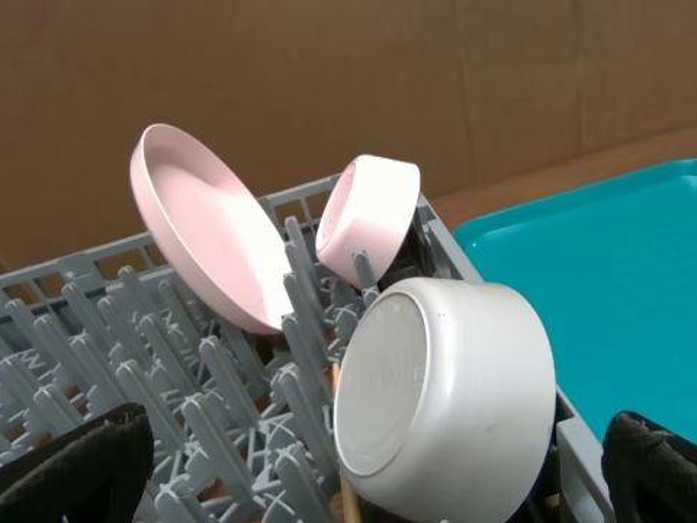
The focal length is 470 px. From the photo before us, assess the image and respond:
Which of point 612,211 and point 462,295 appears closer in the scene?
point 462,295

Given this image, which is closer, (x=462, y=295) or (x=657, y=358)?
(x=462, y=295)

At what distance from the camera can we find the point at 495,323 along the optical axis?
0.613ft

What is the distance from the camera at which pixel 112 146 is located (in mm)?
569

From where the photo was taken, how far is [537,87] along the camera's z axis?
1.829 ft

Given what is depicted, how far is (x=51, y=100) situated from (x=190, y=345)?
1.117 feet

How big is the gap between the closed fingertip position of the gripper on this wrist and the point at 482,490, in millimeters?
95

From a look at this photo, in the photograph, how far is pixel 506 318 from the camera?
18.9cm

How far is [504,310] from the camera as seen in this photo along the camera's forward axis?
0.635ft

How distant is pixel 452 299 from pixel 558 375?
0.152 m

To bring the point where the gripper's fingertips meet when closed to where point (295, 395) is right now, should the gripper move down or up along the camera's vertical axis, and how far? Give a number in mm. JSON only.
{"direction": "down", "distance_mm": 35}

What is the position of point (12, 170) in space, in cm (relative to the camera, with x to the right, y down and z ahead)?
(-39.5, -10.7, 58.0)

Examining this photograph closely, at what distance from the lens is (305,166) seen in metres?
0.589

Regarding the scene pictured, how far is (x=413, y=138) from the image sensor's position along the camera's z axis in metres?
0.579

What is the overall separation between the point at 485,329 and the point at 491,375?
19 millimetres

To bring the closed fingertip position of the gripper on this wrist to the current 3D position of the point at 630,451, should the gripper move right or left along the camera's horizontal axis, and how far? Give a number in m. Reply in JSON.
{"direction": "right", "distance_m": 0.046}

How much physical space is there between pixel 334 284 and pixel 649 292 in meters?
0.253

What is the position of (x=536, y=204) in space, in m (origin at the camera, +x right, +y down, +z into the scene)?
(0.199, -0.060, 0.485)

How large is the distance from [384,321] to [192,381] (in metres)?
0.216

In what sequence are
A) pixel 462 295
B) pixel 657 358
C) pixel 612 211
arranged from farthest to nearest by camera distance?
pixel 612 211 → pixel 657 358 → pixel 462 295

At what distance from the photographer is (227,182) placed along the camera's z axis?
0.438 m

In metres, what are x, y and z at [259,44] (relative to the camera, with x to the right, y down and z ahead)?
(-0.096, -0.236, 0.519)

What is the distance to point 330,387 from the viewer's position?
1.161 feet

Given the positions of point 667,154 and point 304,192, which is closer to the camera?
point 304,192

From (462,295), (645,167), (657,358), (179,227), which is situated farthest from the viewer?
(645,167)

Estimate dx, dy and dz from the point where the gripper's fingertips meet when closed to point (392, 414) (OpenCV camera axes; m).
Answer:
(0.012, 0.027, 0.091)
